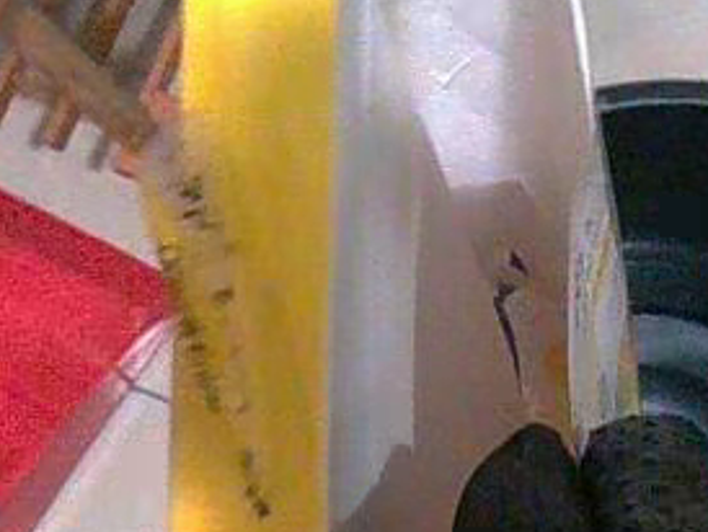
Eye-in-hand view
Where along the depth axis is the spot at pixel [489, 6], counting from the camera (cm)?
12.8 cm
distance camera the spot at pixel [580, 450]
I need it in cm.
10.5 cm
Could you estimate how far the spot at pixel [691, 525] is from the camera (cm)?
7.1 cm
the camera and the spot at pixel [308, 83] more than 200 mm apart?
no
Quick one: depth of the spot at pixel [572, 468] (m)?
0.086 m
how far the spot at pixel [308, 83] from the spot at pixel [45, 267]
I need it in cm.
63.9 cm
